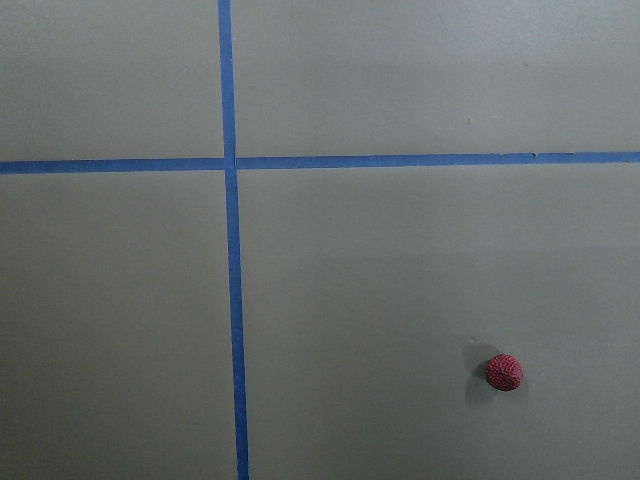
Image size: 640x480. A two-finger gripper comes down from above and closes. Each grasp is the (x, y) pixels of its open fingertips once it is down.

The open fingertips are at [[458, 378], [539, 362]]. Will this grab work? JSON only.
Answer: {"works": true}

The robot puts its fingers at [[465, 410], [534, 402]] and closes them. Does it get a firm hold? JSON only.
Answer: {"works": false, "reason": "misses"}

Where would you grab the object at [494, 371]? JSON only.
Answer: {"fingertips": [[483, 395], [515, 344]]}

